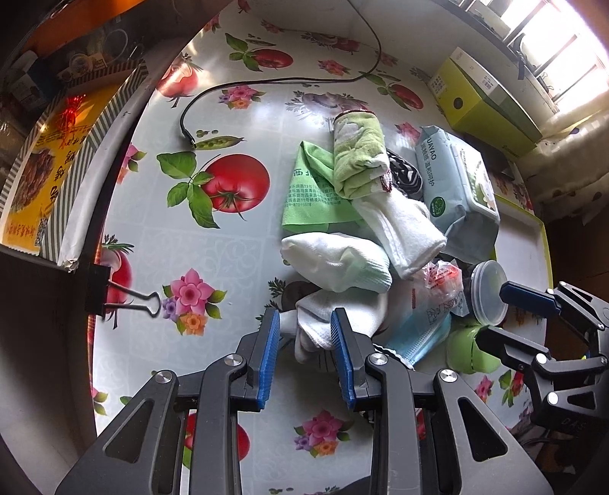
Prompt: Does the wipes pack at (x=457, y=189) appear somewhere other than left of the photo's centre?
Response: Yes.

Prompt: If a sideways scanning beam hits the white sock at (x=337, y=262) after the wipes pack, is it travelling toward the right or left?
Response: Left.

